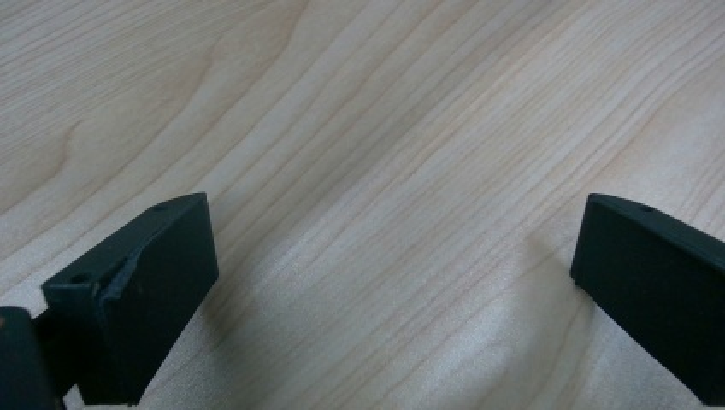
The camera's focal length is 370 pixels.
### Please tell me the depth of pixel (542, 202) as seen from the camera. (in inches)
Roughly 4.3 inches

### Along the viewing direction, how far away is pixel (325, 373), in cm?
Roughly 9.1 centimeters

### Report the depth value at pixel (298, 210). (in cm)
Roughly 10.9 centimeters

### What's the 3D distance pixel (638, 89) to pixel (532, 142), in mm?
Roughly 46 millimeters

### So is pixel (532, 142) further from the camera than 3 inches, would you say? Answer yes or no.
Yes

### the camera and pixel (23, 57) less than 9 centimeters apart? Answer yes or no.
No

